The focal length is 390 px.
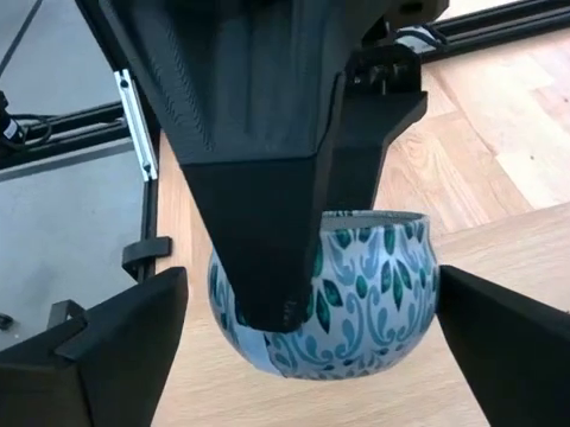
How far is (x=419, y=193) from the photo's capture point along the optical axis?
1.460 feet

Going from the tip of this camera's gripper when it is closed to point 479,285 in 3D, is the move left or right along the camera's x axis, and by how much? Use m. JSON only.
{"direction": "right", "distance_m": 0.038}

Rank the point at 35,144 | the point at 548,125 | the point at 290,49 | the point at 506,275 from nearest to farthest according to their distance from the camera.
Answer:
1. the point at 290,49
2. the point at 506,275
3. the point at 548,125
4. the point at 35,144

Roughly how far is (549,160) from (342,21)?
48.1 centimetres

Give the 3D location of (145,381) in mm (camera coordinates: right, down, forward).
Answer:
(-29, 35, 79)

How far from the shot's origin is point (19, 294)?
1424 mm

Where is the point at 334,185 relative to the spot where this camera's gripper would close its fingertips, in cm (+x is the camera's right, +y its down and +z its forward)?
(1.2, -3.0, 3.5)

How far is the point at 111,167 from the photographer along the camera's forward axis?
5.874 feet

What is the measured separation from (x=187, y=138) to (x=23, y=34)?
12.128ft

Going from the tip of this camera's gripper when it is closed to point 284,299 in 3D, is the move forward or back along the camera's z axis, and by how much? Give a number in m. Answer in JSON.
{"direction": "back", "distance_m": 0.031}

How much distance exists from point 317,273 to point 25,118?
0.695 meters

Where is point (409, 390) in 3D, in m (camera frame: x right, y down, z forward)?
(0.060, 0.086, 0.188)

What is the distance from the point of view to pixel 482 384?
85 millimetres

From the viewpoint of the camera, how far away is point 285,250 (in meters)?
0.074

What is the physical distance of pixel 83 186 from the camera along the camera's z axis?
1.739 meters

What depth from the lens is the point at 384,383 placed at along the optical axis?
19.1 cm

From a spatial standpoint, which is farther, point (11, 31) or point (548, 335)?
point (11, 31)

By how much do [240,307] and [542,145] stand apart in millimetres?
501

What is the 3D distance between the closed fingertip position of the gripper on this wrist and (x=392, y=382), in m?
0.114

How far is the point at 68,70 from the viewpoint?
7.987 ft

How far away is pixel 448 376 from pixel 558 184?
338mm

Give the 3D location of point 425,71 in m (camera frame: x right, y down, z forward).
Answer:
(0.208, -0.210, 0.577)

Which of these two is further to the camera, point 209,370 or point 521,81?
point 521,81

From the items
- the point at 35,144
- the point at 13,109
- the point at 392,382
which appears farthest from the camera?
the point at 13,109

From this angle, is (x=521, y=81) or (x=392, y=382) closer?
(x=392, y=382)

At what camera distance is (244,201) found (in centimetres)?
7.2

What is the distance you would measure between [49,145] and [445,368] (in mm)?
619
